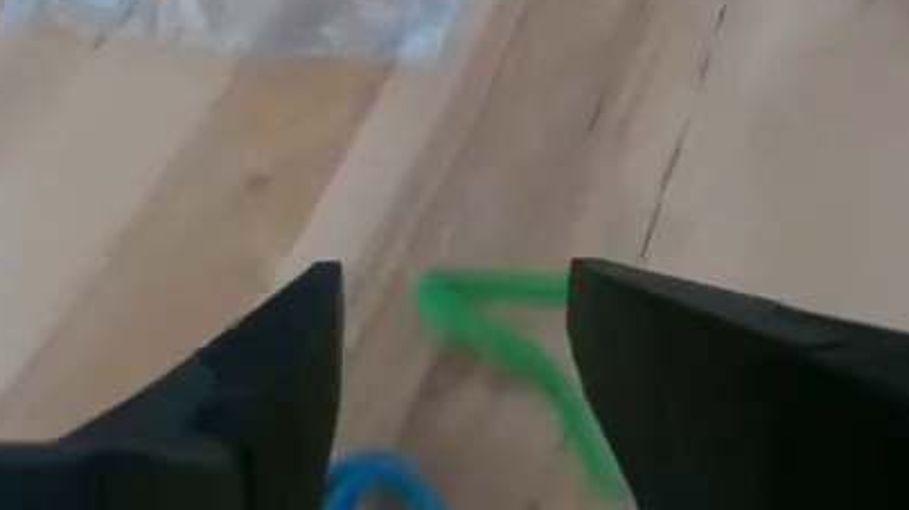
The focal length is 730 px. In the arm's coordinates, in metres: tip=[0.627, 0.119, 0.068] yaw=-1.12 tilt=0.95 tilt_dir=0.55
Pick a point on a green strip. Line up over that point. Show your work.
Green strip: at (456, 292)
Spot straight below the gripper: (470, 396)
Offset right in the image ≈ -0.002 m
Offset up in the image ≈ 0.024 m
Image right, in the arm's axes = (cos(yaw), sin(yaw)) = (cos(-1.12), sin(-1.12)) = (0.436, -0.900)
Image up, in the arm's axes = (-sin(yaw), cos(yaw)) = (0.900, 0.436)
Move = offset right × image right + offset up × image up = -0.002 × (0.436, -0.900) + 0.024 × (0.900, 0.436) = (0.021, 0.012) m
Target = tip + move = (0.627, 0.119) + (0.021, 0.012) = (0.648, 0.131) m
Length of the move = √(0.021² + 0.012²) = 0.024 m
Already lined up (within 0.02 m)? 0.024 ≥ 0.02, so no
